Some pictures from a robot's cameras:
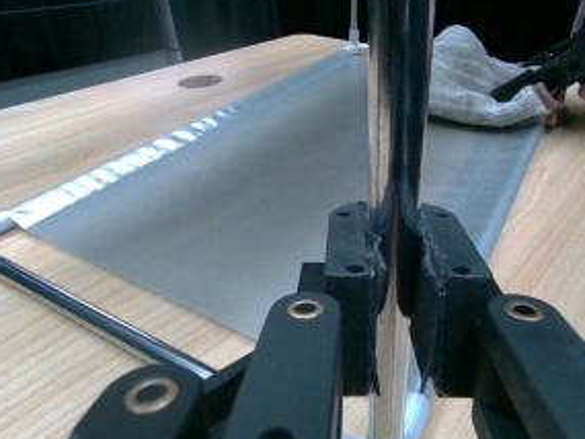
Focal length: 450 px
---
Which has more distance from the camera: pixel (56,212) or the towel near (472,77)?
towel near (472,77)

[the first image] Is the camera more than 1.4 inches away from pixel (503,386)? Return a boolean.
true

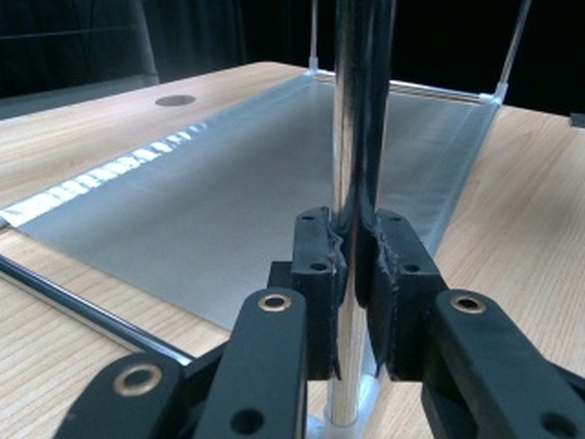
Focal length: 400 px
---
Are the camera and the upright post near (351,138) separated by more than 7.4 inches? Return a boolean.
false

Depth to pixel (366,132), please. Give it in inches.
3.0

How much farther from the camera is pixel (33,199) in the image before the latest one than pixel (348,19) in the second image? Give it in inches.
9.8

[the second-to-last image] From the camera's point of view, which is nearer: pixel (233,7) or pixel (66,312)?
pixel (66,312)

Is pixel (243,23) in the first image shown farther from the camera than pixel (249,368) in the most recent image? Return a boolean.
true

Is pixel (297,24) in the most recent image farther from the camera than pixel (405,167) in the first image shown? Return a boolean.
true

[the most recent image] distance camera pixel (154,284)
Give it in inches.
8.7

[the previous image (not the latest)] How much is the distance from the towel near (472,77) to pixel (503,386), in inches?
15.2

